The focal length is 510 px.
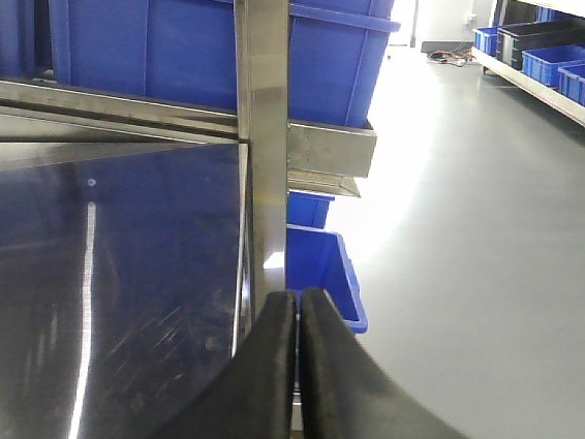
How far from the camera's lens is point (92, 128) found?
665 millimetres

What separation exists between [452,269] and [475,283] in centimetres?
10.3

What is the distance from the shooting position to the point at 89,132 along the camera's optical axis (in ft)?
2.185

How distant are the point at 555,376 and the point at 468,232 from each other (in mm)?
776

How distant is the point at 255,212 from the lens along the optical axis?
0.714 meters

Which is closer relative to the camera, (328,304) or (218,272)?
(328,304)

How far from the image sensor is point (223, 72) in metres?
0.715

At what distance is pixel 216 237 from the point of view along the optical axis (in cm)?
45.4

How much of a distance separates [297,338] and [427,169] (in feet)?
8.714

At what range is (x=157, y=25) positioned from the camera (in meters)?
0.682

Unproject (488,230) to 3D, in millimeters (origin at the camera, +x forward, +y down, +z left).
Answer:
(2103, 46, -801)

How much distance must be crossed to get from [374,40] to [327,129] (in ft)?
0.457

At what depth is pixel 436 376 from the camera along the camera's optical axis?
139.4 cm

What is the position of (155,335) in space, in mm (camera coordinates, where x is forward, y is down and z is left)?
(337, 75, 88)

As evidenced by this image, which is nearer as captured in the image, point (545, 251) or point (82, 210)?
point (82, 210)

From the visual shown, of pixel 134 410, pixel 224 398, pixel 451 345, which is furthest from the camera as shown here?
pixel 451 345

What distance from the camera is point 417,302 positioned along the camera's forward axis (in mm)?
1681

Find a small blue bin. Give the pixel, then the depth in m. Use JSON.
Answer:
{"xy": [327, 269], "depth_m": 1.297}
